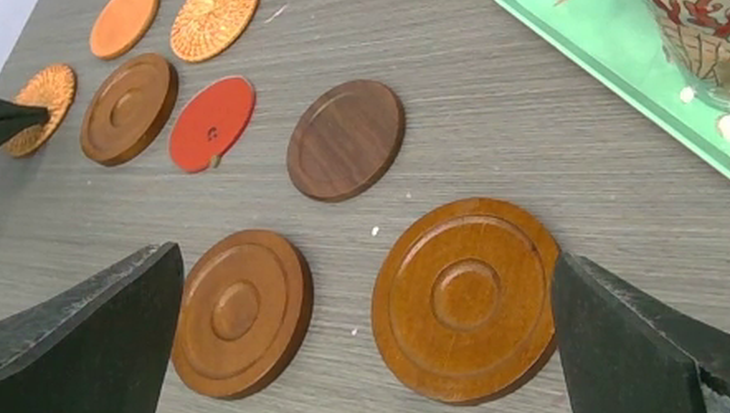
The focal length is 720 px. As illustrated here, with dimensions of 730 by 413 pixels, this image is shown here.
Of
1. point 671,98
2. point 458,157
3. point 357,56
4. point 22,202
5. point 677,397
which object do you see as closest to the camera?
point 677,397

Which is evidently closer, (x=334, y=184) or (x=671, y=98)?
(x=671, y=98)

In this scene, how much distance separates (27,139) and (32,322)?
2.245ft

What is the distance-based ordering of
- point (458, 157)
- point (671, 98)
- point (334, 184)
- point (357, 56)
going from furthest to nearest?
point (357, 56) → point (334, 184) → point (458, 157) → point (671, 98)

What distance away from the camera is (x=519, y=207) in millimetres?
388

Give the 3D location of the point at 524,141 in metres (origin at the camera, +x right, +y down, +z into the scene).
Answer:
(0.091, -0.037, 0.404)

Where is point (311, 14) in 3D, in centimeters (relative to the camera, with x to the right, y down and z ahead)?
(-4.2, -15.1, 55.6)

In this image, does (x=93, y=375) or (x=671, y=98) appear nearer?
(x=93, y=375)

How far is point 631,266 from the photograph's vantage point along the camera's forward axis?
0.34 meters

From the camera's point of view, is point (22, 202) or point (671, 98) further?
point (22, 202)

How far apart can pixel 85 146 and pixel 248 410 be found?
0.32 m

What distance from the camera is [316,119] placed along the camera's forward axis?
49.3 cm

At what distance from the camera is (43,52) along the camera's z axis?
782 mm

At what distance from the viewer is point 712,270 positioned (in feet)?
1.05

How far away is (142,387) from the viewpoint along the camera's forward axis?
129 millimetres

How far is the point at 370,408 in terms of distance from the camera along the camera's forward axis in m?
0.39

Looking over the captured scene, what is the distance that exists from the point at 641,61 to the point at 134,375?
1.100 ft

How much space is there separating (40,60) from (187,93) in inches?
10.93

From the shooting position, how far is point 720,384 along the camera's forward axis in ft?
0.26

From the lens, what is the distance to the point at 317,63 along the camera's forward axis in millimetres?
527

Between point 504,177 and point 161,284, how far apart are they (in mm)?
289

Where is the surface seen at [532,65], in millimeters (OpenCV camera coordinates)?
(100, -84, 423)
